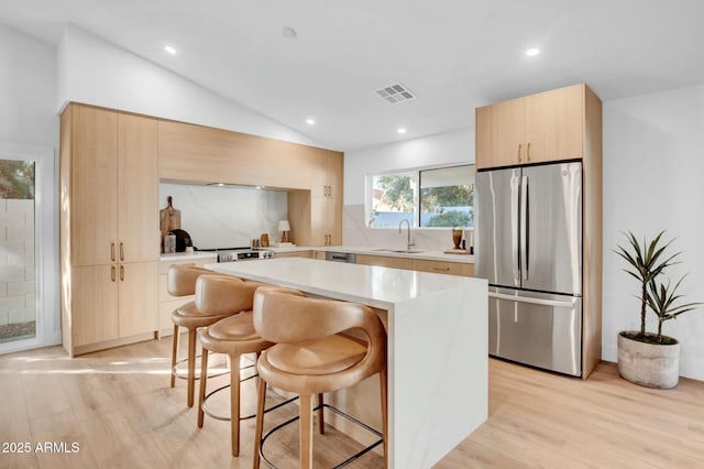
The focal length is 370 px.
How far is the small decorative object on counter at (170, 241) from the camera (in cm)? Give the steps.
Opposite edges: (169, 232), (169, 253)
Actual size ≈ 25.5 cm
Size in pixels = 253 - 232 = 21 px
Depth = focal length * actual size / size in pixels = 370 * 25.5 / 21 = 449.3 cm
